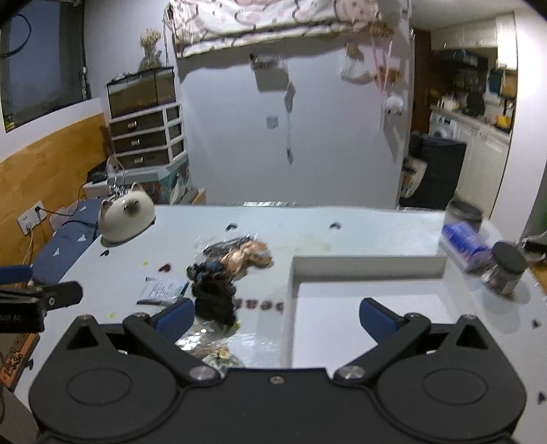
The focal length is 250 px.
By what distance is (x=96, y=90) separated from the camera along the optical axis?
1.05 m

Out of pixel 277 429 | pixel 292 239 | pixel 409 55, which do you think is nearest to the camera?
pixel 277 429

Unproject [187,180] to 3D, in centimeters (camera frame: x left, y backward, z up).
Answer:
(51.0, -133.3, 31.9)

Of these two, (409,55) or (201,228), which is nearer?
(201,228)

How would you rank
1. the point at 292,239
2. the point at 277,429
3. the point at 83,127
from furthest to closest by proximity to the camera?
the point at 83,127 > the point at 292,239 > the point at 277,429

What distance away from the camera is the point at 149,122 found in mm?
981

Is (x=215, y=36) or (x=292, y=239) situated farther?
(x=215, y=36)

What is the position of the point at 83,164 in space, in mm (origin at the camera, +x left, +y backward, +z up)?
(1084, -1063, 402)

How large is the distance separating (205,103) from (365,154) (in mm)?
849

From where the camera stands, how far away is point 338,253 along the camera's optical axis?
0.54 metres

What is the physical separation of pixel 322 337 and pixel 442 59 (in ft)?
10.95

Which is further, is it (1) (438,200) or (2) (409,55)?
(1) (438,200)

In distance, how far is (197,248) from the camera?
0.58 meters

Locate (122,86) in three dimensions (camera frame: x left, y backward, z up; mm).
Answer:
(764, -903, 737)

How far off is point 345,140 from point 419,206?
24.38 inches

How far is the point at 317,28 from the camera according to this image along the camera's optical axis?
32.53 inches

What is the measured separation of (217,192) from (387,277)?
1158 mm

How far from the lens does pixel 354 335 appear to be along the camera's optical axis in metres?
0.37

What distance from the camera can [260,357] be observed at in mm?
350

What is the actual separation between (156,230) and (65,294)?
535mm

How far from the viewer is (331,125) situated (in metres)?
1.13

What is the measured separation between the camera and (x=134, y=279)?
491 millimetres

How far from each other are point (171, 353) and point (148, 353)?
0.01 metres
